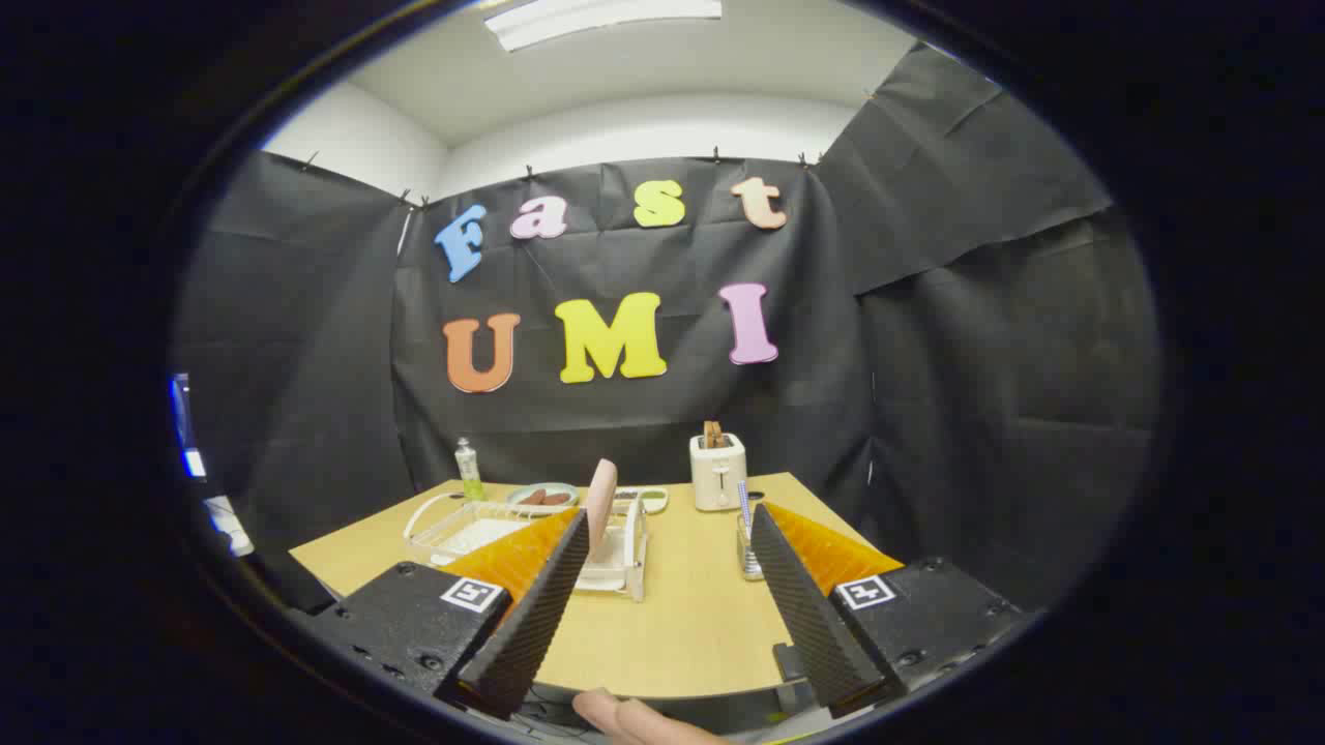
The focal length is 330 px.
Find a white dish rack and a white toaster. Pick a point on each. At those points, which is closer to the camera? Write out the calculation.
White dish rack: pixel (484, 520), depth ~ 60.6 cm
White toaster: pixel (715, 462), depth ~ 70.6 cm
Depths: 60.6 < 70.6
Closer to the camera: white dish rack
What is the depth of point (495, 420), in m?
1.041
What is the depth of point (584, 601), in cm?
35.4
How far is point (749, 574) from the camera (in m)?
0.409
